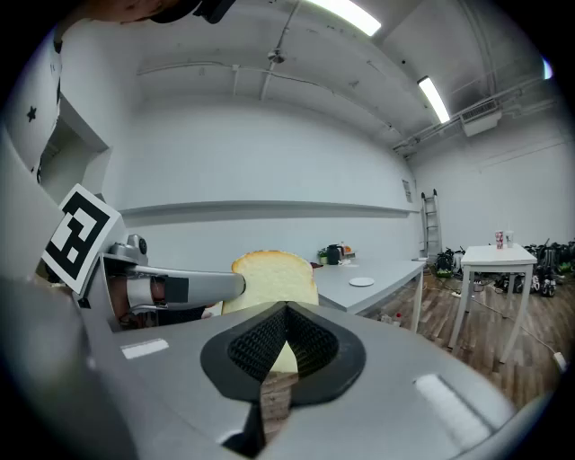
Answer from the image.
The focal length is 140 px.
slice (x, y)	<269, 277>
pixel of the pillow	Can't see any pillow.
